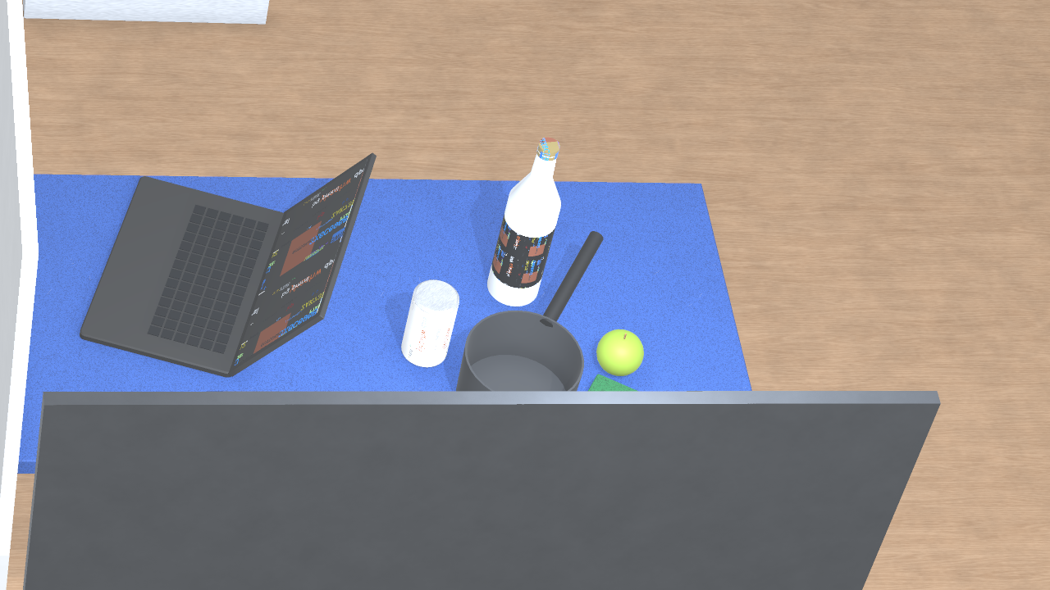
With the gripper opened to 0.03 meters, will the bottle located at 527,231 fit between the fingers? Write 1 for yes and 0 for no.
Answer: 0
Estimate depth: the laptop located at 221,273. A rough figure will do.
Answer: 4.7 meters.
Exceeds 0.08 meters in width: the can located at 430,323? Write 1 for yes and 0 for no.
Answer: 0
